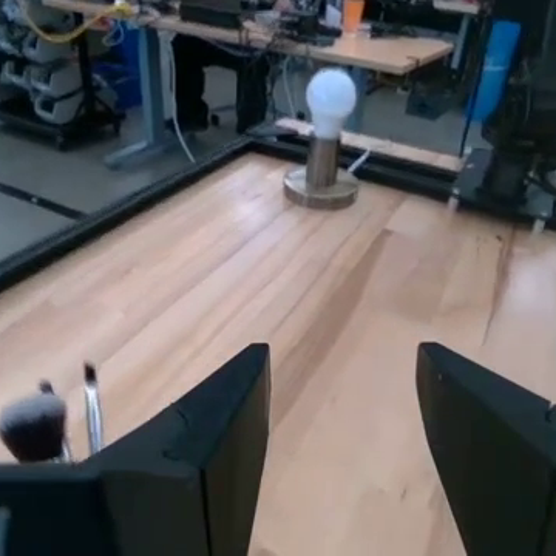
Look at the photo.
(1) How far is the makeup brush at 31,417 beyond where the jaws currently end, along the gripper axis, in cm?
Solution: ~7.2 centimeters
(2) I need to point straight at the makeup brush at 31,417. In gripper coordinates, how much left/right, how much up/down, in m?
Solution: 0.119 meters to the left, then 0.063 meters down
